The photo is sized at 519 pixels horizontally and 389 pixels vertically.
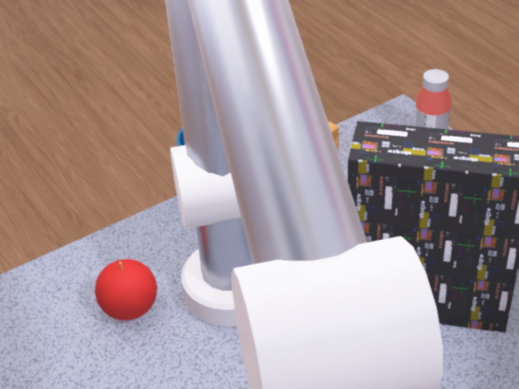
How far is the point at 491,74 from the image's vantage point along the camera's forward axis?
2.914 metres

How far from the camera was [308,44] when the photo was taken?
10.151 feet

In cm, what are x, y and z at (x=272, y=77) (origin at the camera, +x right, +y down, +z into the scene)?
(0.7, -6.5, 51.9)

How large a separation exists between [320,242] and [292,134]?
2.66 inches

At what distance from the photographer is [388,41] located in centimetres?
308.6

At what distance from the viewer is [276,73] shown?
1.710ft

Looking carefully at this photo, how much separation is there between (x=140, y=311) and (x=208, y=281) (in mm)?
78

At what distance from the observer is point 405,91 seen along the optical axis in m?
2.867

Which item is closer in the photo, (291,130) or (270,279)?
(270,279)

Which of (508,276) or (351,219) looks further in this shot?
(508,276)

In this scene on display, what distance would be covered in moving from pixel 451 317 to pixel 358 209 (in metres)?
0.169

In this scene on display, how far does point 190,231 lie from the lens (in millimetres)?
1104

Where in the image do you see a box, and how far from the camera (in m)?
[444, 211], 0.875 m

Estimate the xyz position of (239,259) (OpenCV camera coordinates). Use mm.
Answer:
(-20, 67, 955)

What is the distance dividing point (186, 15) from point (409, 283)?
42.1 centimetres

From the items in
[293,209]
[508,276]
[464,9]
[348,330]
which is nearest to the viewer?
[348,330]

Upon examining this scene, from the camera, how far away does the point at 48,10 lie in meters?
3.349

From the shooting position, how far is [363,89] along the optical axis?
9.472ft
